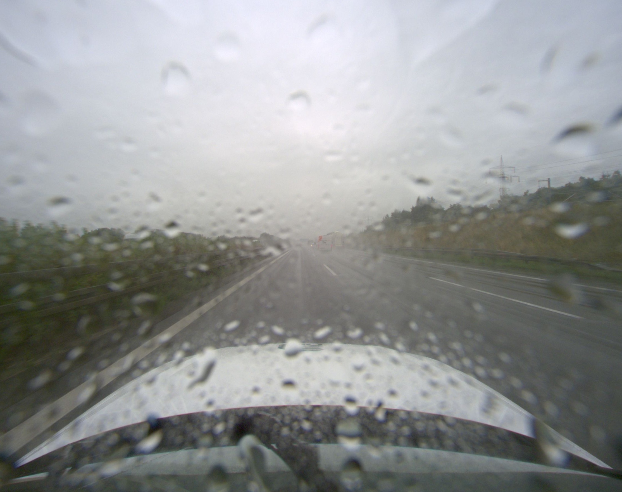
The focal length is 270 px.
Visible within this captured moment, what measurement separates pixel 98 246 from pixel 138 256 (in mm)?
1783

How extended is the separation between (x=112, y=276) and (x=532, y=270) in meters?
18.1

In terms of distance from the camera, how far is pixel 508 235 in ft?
81.9

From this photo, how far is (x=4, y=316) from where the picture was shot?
11.3ft

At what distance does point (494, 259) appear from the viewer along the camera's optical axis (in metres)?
18.3

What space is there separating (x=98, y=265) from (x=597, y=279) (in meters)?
17.5

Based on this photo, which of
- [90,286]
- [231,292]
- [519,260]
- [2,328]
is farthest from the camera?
[519,260]

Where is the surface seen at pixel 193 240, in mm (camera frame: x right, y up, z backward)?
(-4635, 233, -10285)

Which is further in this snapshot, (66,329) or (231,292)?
(231,292)

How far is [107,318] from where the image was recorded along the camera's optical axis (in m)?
5.11

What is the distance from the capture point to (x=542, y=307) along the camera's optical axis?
6273 millimetres

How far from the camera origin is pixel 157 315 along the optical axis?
617cm

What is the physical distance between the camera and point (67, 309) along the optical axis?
4397 millimetres

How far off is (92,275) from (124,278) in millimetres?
1285

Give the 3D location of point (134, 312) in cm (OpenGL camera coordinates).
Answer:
(-386, -141, -568)

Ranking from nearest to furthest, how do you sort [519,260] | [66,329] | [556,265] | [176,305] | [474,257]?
[66,329], [176,305], [556,265], [519,260], [474,257]

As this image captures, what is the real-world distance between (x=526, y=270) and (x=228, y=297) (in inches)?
611

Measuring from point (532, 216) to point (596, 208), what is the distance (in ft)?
16.1

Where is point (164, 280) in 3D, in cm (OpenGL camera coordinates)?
(-437, -101, -778)

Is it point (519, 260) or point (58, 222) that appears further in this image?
point (519, 260)

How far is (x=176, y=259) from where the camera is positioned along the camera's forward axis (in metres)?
8.76

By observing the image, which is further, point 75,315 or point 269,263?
point 269,263

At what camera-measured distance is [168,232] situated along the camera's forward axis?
882 centimetres
